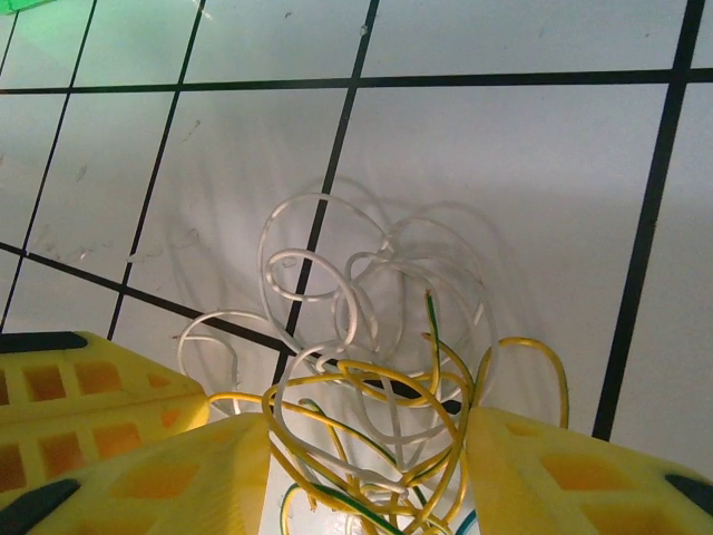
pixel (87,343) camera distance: 12 centimetres
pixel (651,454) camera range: 10 centimetres
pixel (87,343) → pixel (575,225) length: 14 centimetres
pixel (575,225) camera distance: 12 centimetres
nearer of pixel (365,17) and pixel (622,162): pixel (622,162)
